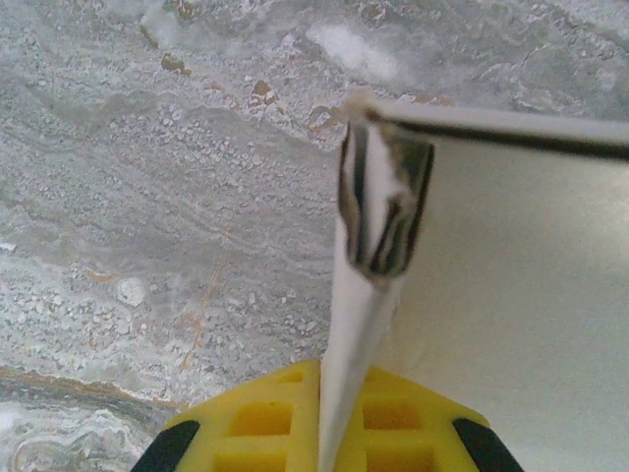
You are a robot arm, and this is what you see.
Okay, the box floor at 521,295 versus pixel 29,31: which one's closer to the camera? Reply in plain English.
The nearer to the camera, of the box floor at 521,295 and pixel 29,31, is the box floor at 521,295.
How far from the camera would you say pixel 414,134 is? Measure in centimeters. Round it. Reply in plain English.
Pixel 414,134 appears at a camera distance of 13 cm.
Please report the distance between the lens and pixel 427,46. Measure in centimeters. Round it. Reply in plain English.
Looking through the camera, pixel 427,46 is about 13 cm away.
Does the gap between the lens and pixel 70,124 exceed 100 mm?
Yes.
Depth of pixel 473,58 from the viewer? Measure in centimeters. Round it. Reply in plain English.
Pixel 473,58 sits 13 cm from the camera.
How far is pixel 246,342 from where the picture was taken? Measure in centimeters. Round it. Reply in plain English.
Pixel 246,342 is at a depth of 13 cm.
